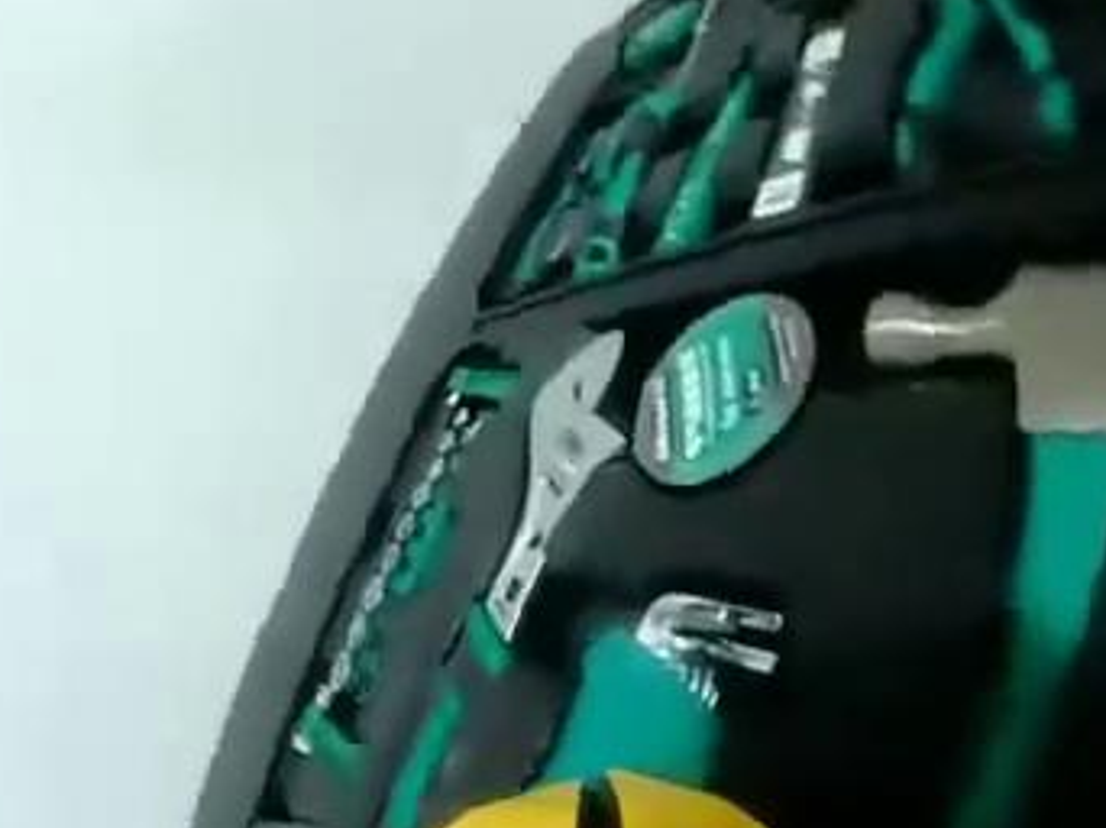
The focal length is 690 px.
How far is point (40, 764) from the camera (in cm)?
40.6
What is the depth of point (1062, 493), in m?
0.090
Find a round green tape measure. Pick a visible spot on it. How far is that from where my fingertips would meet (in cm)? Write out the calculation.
Where the fingertips would meet: pixel (572, 749), depth ≈ 12.4 cm
Round green tape measure: pixel (726, 386), depth ≈ 16.0 cm
Ahead = object depth - fingertip depth = 16.0 - 12.4 = 3.6 cm
Right of the fingertips ≈ 3.6 cm
Down from the fingertips ≈ -7.4 cm
Distance = √(ahead² + right² + down²) = √(3.6² + 3.6² + (-7.4)²) = 9.0 cm
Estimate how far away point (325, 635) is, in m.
0.289
